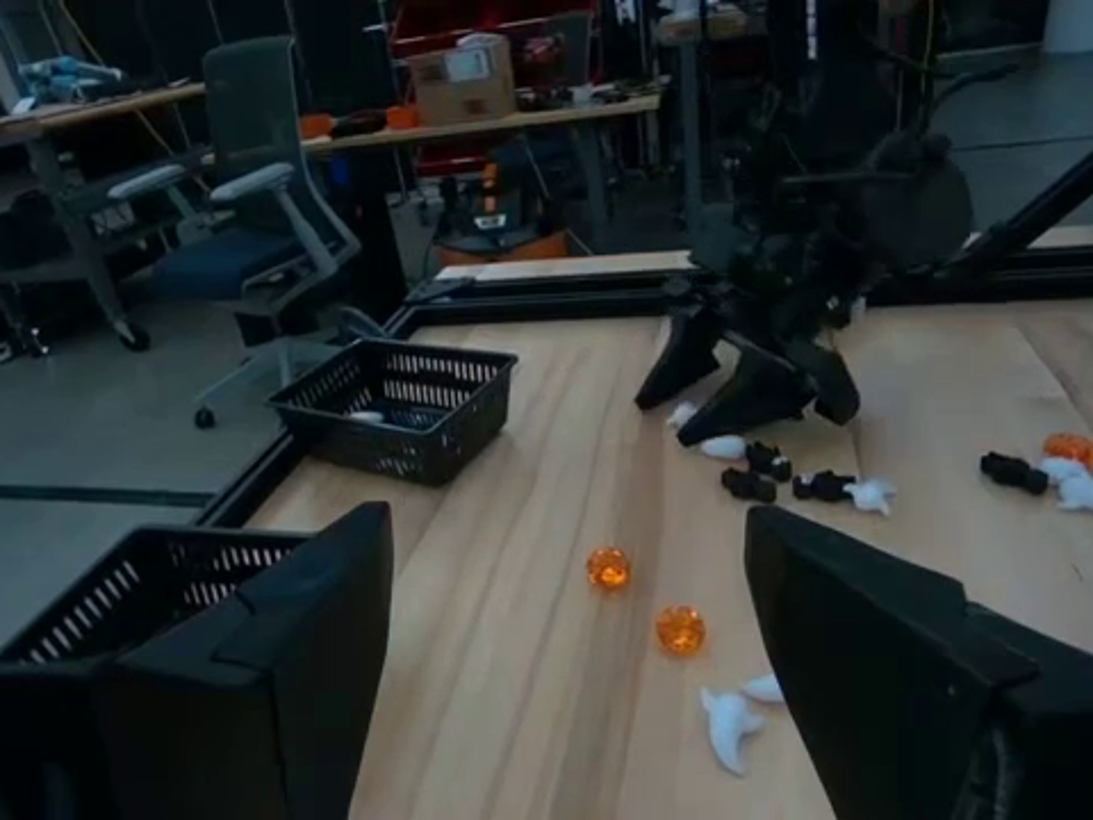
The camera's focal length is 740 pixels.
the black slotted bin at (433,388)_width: 16.9 cm
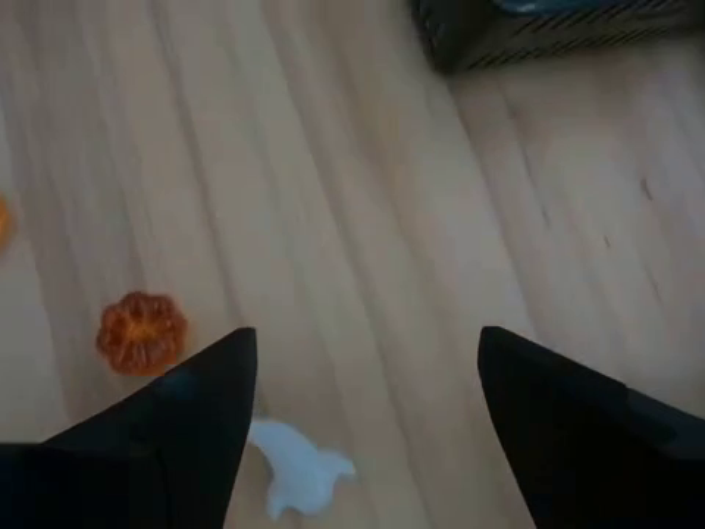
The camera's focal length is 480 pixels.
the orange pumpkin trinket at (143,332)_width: 2.3 cm
